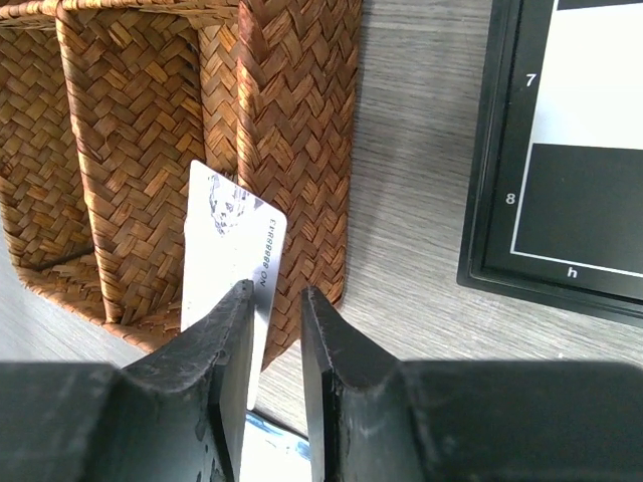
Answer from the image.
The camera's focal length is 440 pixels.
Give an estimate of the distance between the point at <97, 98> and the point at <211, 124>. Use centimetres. 6.7 centimetres.
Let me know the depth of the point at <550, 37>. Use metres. 0.126 metres.
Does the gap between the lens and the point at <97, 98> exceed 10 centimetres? Yes.
